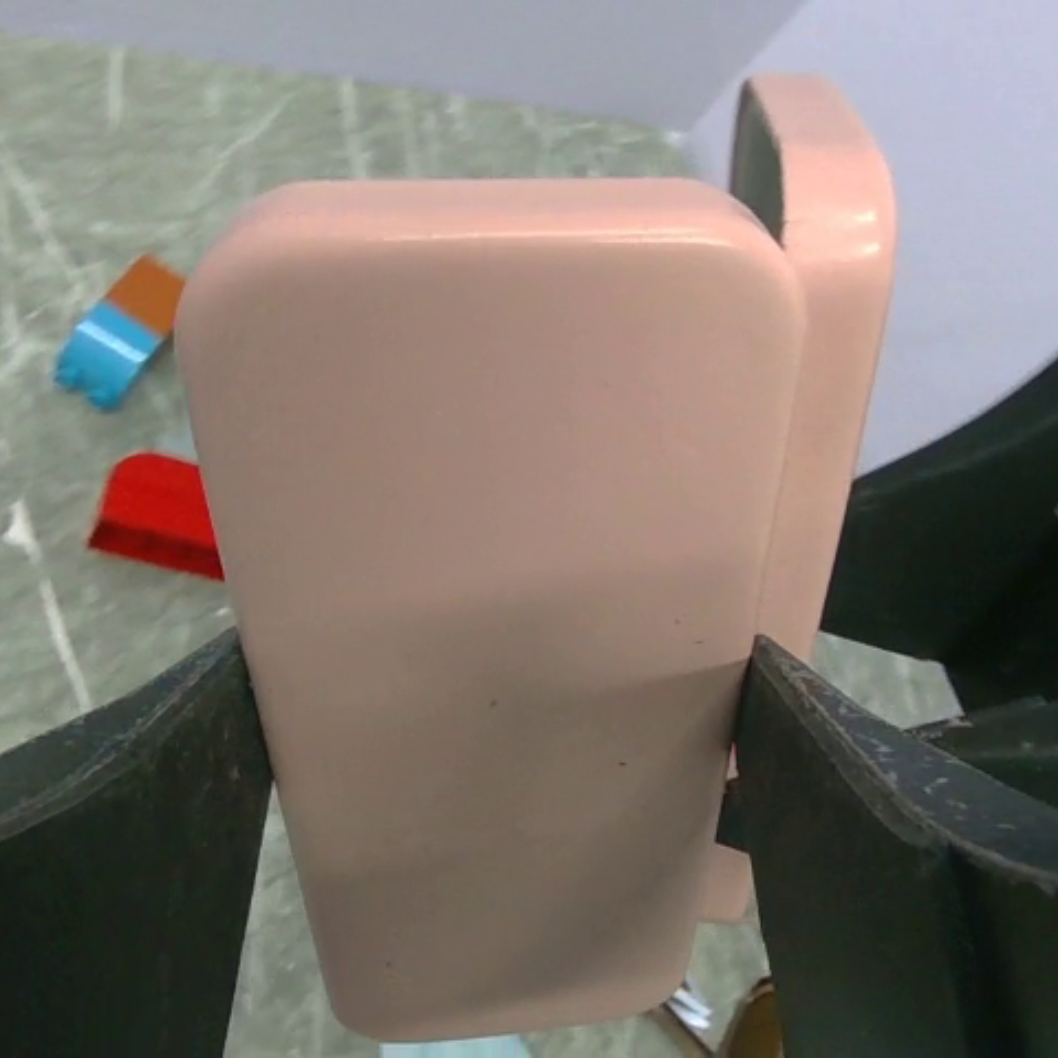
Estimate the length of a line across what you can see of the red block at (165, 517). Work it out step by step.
Physical size: about 4.7 cm
Endpoints: (154, 562), (180, 460)
Apparent size = sqrt((180 - 154)^2 + (562 - 460)^2) = 105 px
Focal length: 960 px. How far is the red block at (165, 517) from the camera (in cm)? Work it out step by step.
Distance = focal length * physical size / apparent size = 960 * 4.7 / 105 = 43.0 cm
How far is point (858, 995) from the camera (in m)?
0.093
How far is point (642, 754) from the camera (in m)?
0.136
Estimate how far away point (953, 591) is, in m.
0.233
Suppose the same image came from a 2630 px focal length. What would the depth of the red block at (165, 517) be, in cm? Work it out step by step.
Distance = focal length * physical size / apparent size = 2630 * 4.7 / 105 = 117.7 cm
